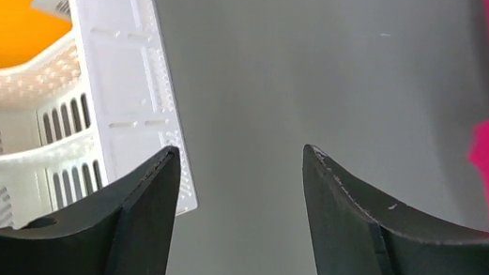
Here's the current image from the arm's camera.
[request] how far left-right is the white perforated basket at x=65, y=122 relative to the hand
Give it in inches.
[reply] left by 8.6 in
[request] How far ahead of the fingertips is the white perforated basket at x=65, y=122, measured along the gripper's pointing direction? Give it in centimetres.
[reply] 19.6 cm
